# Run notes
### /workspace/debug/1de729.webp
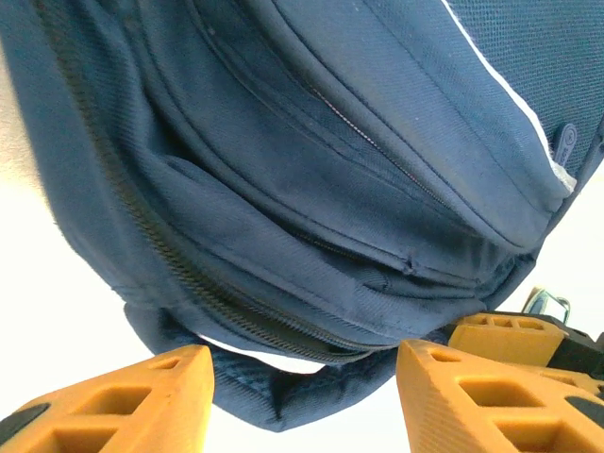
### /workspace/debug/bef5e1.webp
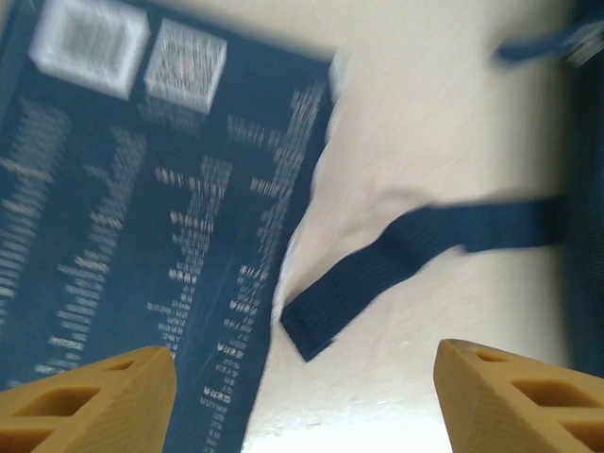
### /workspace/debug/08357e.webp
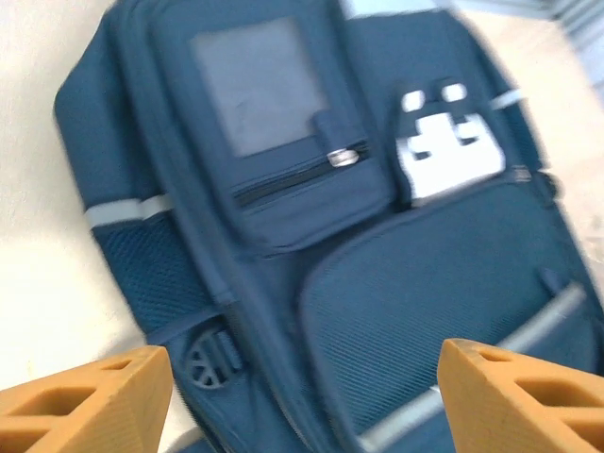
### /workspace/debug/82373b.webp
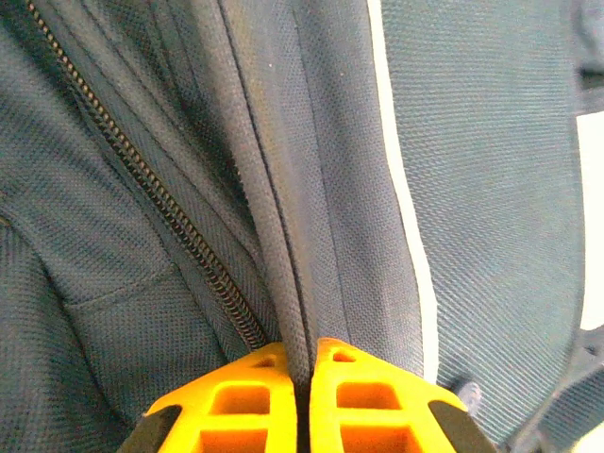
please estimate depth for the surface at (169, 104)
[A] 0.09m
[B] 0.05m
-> [A] 0.09m
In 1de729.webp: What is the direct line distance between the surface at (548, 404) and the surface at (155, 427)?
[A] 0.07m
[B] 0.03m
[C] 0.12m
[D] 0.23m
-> [A] 0.07m
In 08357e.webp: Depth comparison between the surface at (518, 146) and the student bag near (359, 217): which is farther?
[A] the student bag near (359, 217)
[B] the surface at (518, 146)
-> [B] the surface at (518, 146)
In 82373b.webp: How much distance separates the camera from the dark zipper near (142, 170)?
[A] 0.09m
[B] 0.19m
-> [A] 0.09m
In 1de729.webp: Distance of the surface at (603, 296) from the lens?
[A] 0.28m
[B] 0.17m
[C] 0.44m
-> [C] 0.44m
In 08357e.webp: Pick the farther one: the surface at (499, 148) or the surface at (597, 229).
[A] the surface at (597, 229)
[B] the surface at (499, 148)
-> [A] the surface at (597, 229)
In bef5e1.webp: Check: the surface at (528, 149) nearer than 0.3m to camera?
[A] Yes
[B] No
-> [A] Yes
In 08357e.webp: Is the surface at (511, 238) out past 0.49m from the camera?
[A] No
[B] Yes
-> [A] No
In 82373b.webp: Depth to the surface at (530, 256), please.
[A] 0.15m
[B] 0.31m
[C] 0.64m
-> [A] 0.15m
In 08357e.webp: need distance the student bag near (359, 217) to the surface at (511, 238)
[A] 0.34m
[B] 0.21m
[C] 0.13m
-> [C] 0.13m
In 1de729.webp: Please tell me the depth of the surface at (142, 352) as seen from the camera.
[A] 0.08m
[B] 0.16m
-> [B] 0.16m
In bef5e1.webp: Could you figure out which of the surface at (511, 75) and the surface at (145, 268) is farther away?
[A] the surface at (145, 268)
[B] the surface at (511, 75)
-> [B] the surface at (511, 75)
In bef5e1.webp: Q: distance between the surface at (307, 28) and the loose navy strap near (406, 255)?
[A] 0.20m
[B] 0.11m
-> [B] 0.11m
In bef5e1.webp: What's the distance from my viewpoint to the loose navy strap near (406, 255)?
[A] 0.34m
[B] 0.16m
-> [B] 0.16m
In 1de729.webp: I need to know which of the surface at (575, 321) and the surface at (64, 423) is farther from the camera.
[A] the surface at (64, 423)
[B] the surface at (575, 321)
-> [B] the surface at (575, 321)
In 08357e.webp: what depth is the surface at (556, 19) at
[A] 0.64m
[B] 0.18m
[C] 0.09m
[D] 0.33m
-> [A] 0.64m
